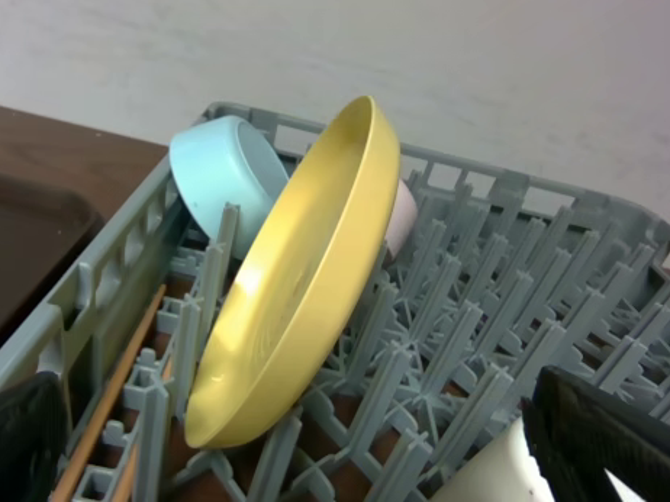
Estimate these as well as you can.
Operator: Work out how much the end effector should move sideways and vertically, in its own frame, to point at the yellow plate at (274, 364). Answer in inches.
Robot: Move the gripper 0.2 in to the left and 1.2 in down.
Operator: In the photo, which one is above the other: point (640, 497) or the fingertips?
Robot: The fingertips appear above point (640, 497) in the photo.
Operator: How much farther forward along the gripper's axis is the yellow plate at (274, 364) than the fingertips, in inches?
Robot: Approx. 2.1 in.
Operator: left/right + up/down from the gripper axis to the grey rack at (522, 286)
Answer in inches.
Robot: The sideways and vertical offset from the gripper's axis to the grey rack at (522, 286) is 6.9 in to the right and 4.3 in down.
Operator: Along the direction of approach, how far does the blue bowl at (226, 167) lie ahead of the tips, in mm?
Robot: 241 mm more.
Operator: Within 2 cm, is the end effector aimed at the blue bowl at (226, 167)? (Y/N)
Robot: N
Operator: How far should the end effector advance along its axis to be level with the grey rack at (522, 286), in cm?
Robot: About 23.6 cm along the axis.
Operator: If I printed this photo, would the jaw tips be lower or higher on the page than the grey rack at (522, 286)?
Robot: The jaw tips are lower in the photo.
